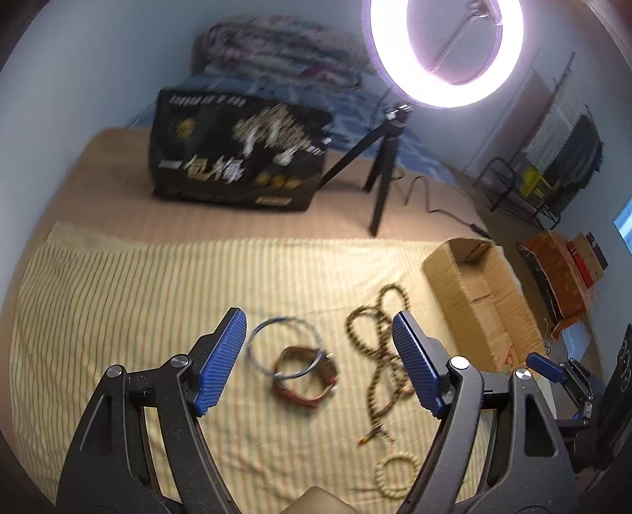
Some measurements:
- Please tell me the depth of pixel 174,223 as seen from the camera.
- 10.6 inches
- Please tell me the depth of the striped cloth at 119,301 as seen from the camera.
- 7.3 inches
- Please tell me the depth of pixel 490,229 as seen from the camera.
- 52.8 inches
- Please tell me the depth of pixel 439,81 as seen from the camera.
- 9.0 inches
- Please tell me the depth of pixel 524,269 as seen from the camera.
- 47.6 inches
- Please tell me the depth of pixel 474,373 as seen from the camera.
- 2.4 inches
